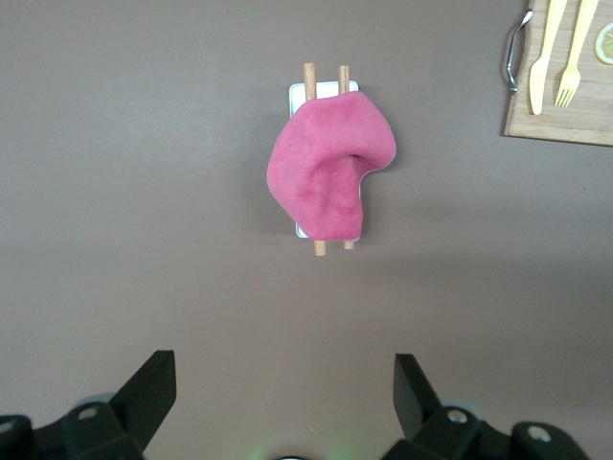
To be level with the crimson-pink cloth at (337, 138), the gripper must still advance 317 millimetres.
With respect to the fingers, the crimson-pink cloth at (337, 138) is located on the right.
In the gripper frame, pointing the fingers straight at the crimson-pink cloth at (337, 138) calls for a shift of 45 millimetres to the right and 155 millimetres up.
